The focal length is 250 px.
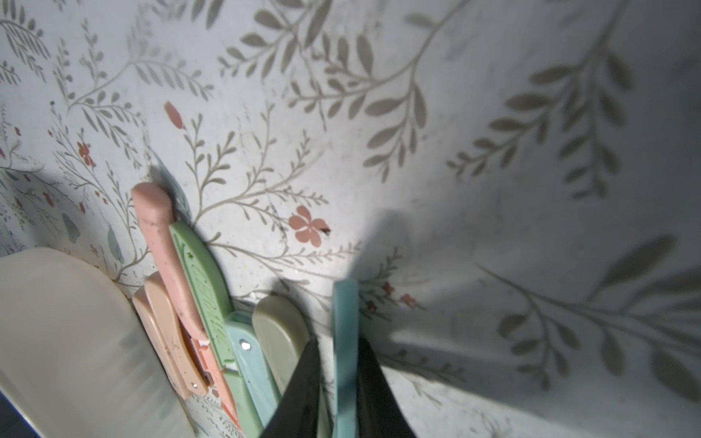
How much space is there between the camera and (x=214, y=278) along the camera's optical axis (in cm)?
11.6

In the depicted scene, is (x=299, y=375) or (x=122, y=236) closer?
(x=299, y=375)

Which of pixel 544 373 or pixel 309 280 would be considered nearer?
pixel 544 373

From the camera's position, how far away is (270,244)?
3.78 inches

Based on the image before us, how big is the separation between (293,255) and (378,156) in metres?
0.049

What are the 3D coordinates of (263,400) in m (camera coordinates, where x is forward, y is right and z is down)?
(0.133, -0.041, 0.093)

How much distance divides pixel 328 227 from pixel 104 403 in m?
0.214

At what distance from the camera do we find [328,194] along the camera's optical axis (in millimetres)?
76

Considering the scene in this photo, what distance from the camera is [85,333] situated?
15.8cm

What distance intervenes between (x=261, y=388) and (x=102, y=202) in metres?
0.138

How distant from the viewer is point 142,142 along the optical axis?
10.8 centimetres

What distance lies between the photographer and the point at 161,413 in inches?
8.20

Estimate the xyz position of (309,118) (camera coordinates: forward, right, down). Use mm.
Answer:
(69, -9, -25)

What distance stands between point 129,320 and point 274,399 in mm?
135

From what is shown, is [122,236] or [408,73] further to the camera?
[122,236]

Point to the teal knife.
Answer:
(344, 322)

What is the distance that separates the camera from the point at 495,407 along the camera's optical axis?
0.079m

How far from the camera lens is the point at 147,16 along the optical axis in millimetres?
81
